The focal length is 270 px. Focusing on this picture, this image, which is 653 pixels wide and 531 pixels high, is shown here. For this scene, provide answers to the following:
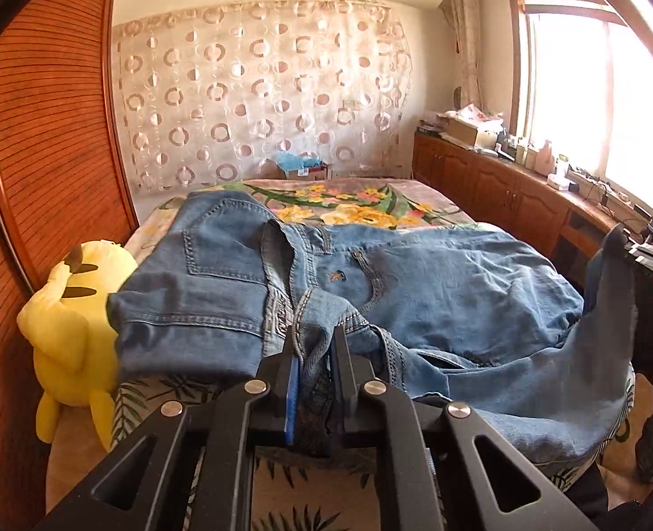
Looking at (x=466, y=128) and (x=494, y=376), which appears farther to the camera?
(x=466, y=128)

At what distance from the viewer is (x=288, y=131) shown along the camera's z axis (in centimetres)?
176.9

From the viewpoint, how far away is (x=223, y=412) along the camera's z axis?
0.06 meters

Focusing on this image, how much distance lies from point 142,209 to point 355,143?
171.5 centimetres

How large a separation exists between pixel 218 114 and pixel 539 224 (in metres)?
2.05

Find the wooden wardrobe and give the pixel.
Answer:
(48, 148)

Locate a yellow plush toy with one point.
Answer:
(70, 321)

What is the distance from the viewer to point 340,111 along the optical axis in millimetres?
1755

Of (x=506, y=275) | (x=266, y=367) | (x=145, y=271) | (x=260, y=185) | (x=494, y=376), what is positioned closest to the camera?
(x=266, y=367)

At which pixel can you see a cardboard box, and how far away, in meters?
[305, 172], 1.746 meters

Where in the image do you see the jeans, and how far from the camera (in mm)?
(433, 294), 302 mm

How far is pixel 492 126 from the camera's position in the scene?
140.8 centimetres

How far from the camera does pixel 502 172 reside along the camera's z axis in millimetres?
1263

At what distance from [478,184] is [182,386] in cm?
176.9

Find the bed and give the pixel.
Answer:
(367, 201)

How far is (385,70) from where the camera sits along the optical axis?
1.62 metres

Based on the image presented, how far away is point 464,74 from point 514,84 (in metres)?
0.42

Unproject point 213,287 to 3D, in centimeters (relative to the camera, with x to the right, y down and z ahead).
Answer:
(-10.2, 2.0, 23.4)

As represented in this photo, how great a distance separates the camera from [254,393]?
71 mm

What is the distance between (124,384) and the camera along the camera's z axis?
200 mm

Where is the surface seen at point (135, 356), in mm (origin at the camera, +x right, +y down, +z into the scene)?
(-156, 75, 177)

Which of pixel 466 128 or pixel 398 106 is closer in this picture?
pixel 466 128
